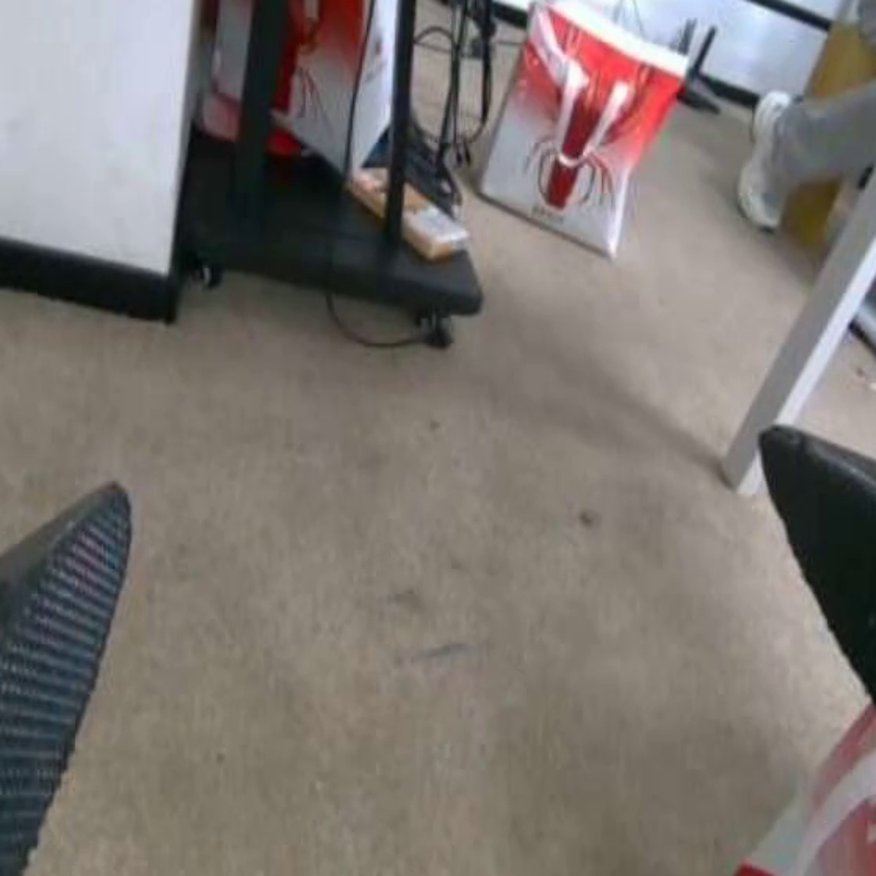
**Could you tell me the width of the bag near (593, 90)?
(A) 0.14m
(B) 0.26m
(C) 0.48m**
B

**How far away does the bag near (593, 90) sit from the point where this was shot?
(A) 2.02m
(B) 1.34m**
B

